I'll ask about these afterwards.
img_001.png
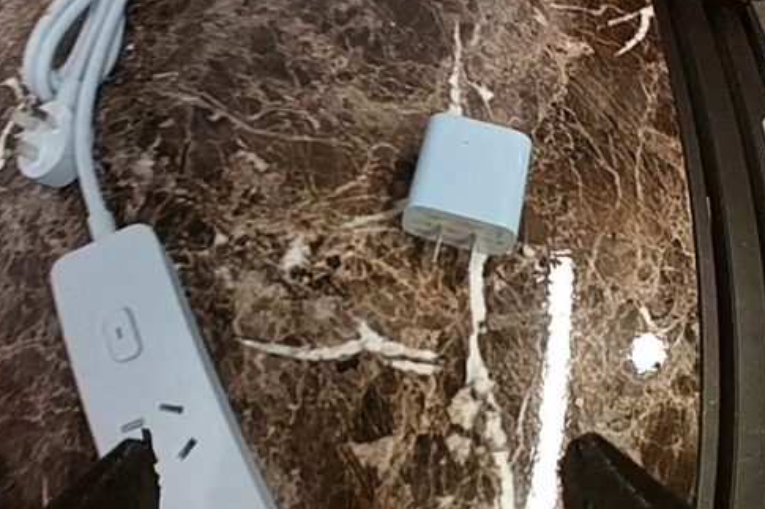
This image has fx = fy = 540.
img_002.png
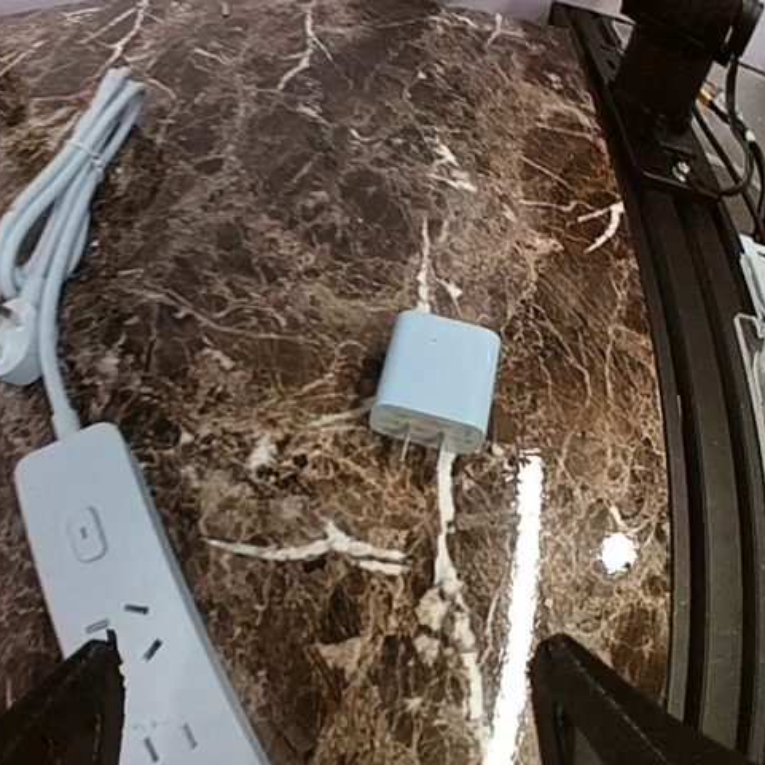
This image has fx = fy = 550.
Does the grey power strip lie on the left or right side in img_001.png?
Left
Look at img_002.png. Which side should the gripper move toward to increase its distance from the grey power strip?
Right
